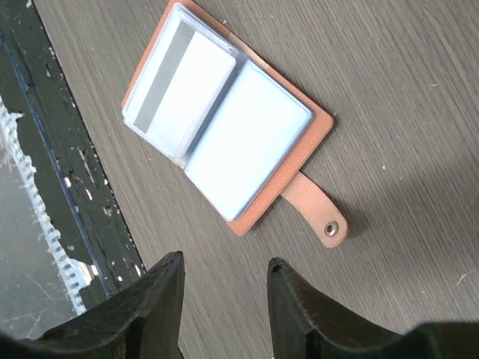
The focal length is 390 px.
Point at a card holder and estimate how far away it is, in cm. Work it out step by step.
Pixel: (243, 172)
Edge pixels: (199, 188), (289, 82)
Size in the image = √((289 - 199)² + (188 - 82)²) = 139 px
Real size ≈ 10.0 cm
Distance from the camera = focal length · real size / size in the image = 390 · 10.0 / 139 = 28.1 cm
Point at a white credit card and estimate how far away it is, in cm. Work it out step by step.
Pixel: (259, 123)
Edge pixels: (202, 193), (282, 87)
Size in the image = √((282 - 202)² + (193 - 87)²) = 133 px
Real size ≈ 9.4 cm
Distance from the camera = focal length · real size / size in the image = 390 · 9.4 / 133 = 27.6 cm
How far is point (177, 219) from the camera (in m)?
0.33
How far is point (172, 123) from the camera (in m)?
0.29
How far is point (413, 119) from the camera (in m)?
0.22
